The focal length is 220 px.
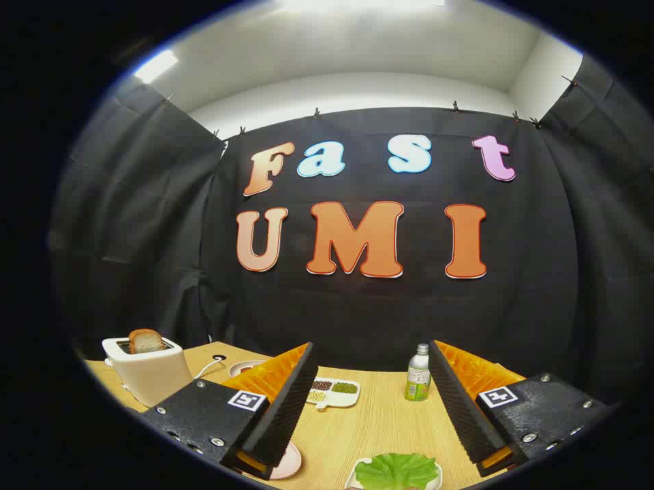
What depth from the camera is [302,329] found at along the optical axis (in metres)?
0.85

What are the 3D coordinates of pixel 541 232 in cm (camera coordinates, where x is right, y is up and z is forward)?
(85.6, 7.4, 59.8)

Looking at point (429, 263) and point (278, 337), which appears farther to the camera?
point (278, 337)

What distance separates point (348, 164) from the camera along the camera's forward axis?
95.0 cm

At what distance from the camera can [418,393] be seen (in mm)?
388

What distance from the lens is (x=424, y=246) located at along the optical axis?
75.6 cm

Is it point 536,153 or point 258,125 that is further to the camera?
point 258,125

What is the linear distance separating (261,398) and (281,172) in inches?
44.91

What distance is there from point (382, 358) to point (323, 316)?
0.29 m

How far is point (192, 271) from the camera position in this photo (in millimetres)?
1083

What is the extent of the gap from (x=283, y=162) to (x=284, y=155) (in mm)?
61

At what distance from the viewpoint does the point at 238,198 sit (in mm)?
1145

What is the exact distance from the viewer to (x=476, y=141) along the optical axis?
0.78 m

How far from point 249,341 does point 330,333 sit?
451 mm

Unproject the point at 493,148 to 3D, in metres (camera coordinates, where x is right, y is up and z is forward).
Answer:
(0.753, 0.557, 0.750)

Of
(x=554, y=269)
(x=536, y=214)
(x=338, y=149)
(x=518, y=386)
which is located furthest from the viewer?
(x=338, y=149)

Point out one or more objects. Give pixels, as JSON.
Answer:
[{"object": "browned bread slice", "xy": [145, 339]}, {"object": "white tray", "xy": [436, 474]}, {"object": "light wooden table", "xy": [367, 428]}, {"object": "cream toaster", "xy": [148, 371]}, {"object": "ruffled leafy greens", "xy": [396, 469]}]

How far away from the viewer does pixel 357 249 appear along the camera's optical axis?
83.1 centimetres
